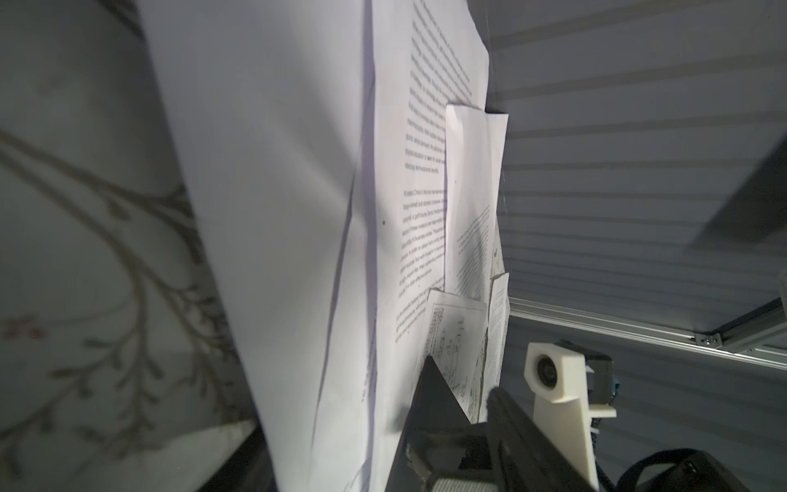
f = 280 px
Tell the distance of the fingers tips to the paper near 430,52.
Answer: roughly 0.167 meters
Could you estimate how far the drawing sheet near 474,128 is from the fingertips of the gripper?
Answer: roughly 0.233 meters
